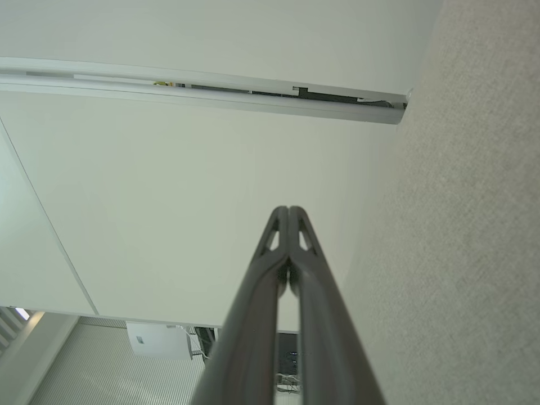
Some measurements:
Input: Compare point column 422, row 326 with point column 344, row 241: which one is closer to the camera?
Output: Point column 422, row 326 sits closer.
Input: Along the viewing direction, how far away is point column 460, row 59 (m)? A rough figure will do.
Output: 0.22 m from the camera.
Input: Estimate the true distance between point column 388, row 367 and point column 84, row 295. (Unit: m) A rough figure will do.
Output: About 1.31 m apart.
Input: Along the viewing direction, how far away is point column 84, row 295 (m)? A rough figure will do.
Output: 1.22 m from the camera.
